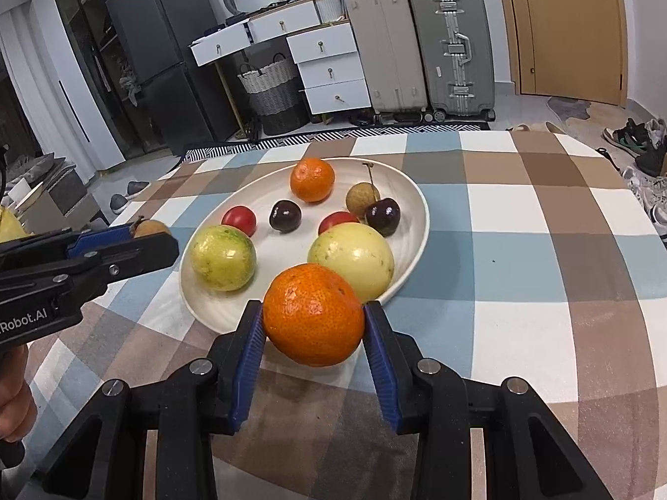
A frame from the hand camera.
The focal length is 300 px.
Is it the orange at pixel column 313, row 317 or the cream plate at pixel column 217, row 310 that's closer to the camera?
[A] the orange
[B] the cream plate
A
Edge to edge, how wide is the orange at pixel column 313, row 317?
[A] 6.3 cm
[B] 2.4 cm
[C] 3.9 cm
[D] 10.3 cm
C
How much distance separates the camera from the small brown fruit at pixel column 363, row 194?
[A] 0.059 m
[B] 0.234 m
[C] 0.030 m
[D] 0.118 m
B
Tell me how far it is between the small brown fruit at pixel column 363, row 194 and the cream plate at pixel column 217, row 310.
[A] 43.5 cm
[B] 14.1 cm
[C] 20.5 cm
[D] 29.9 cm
B
